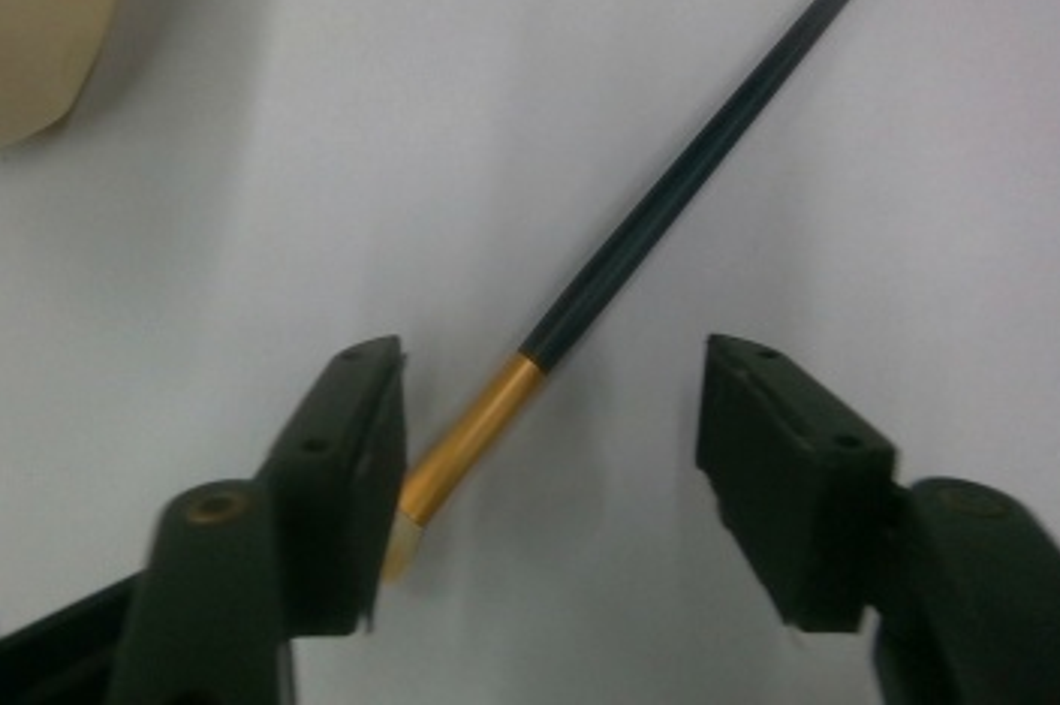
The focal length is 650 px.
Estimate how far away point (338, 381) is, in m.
0.086
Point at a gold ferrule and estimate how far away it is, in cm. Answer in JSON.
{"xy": [456, 450], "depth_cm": 12.2}
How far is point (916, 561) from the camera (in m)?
0.062
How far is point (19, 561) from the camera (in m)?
0.121
